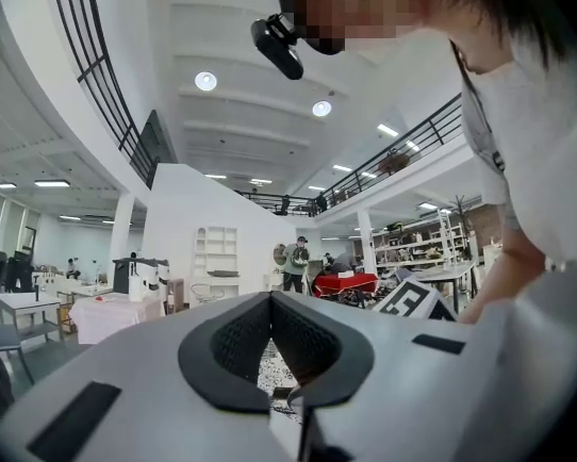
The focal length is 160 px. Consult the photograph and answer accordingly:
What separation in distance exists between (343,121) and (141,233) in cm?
768.8

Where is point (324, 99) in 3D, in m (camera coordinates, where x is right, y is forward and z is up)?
(1.139, 3.822, 3.801)

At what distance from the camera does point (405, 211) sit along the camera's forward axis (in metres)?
4.965

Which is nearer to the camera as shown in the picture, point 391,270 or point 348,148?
point 391,270

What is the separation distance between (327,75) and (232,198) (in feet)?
13.542

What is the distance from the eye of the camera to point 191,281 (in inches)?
117.53

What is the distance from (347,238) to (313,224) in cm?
241.9

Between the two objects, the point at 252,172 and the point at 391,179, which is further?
the point at 252,172

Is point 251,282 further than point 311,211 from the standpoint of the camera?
No

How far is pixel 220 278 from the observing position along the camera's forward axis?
9.606ft

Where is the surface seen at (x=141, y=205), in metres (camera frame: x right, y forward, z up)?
(-3.276, 2.705, 0.513)

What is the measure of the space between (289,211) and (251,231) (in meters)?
2.902

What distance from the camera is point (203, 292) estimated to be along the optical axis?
97.42 inches

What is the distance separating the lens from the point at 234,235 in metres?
3.571

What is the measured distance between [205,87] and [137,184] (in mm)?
2643

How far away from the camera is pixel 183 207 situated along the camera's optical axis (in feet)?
10.681

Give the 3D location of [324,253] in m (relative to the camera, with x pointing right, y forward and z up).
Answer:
(1.540, 6.902, -0.991)

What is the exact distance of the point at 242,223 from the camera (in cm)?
379.3

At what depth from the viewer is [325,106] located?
3397 millimetres

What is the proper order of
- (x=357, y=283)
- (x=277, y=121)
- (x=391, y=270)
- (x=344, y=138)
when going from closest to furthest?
1. (x=357, y=283)
2. (x=391, y=270)
3. (x=277, y=121)
4. (x=344, y=138)

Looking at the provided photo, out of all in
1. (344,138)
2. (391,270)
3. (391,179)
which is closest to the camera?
(391,179)

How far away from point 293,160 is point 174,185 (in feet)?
15.483

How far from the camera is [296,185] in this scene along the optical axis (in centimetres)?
799.1
